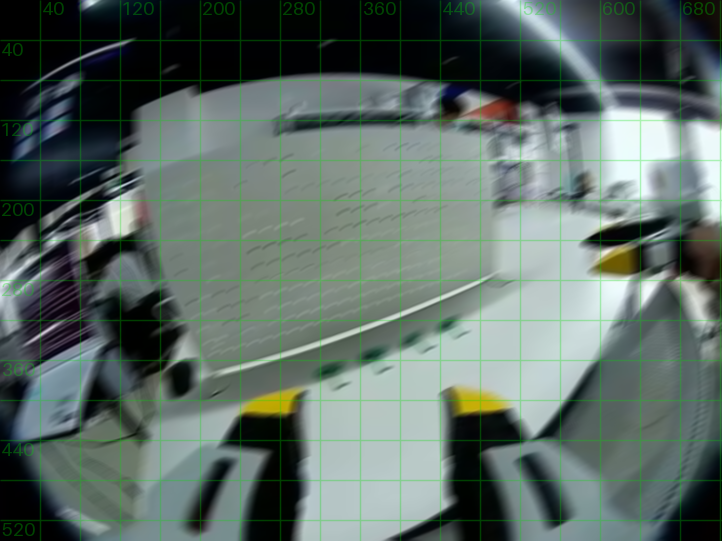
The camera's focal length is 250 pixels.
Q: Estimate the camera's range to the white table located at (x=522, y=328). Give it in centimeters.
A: ~38.2 cm.
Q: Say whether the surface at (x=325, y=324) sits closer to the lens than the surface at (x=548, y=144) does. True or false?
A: True.
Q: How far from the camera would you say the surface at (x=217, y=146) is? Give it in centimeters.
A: ~220.9 cm.
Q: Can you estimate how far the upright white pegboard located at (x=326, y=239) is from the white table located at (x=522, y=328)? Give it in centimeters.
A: ~38.4 cm.
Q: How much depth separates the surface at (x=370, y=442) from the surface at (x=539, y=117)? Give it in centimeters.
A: ~334.2 cm.
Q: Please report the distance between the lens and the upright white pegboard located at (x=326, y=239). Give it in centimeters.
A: ~40.5 cm.
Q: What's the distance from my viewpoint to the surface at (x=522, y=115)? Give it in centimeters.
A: ~328.9 cm.
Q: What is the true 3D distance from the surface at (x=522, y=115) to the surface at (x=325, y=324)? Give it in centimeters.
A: ~511.8 cm.
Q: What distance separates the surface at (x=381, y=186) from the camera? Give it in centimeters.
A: ~41.7 cm.
